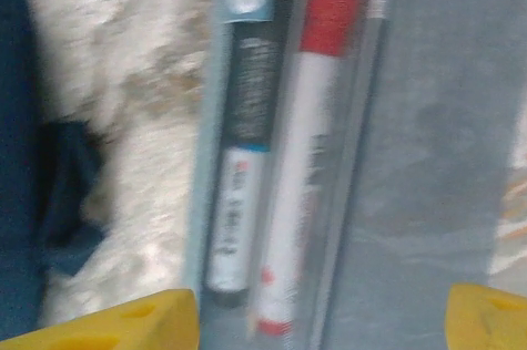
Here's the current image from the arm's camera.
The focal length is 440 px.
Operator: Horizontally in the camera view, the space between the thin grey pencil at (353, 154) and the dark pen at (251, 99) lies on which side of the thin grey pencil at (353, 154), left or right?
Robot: left
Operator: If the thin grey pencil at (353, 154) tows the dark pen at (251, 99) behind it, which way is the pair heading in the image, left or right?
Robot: right
